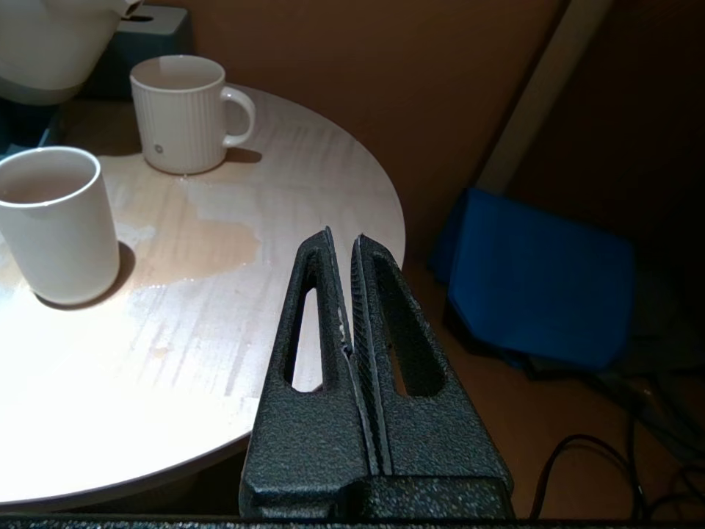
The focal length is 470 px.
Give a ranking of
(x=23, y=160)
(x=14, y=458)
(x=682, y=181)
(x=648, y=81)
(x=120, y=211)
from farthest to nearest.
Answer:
1. (x=682, y=181)
2. (x=648, y=81)
3. (x=120, y=211)
4. (x=23, y=160)
5. (x=14, y=458)

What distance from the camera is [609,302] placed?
761mm

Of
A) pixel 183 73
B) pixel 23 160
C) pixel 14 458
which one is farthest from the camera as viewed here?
pixel 183 73

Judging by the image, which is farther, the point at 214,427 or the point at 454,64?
the point at 454,64

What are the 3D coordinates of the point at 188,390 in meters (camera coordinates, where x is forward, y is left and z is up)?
(0.315, 0.114, -0.087)

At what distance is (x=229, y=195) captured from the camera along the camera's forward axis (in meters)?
0.489

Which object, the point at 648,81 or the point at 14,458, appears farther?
the point at 648,81

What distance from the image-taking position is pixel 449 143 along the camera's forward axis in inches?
32.83

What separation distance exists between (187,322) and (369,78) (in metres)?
0.533

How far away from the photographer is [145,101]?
1.477ft

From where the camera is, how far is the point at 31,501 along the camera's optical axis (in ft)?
0.819

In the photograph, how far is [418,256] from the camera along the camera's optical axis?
980mm

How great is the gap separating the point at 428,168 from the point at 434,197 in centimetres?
6.9

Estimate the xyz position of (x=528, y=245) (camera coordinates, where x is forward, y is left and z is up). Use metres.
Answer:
(0.775, -0.276, 0.030)

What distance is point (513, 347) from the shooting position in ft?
2.379

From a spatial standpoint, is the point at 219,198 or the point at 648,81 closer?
the point at 219,198

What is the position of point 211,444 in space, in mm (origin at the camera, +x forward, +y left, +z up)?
(290, 90, -114)

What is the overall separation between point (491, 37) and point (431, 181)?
26.4cm

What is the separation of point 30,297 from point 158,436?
17.0cm

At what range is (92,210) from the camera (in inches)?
12.32

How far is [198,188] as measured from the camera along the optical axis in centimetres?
49.1

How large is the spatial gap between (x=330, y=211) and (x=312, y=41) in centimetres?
34.7

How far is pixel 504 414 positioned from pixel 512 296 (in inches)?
6.97
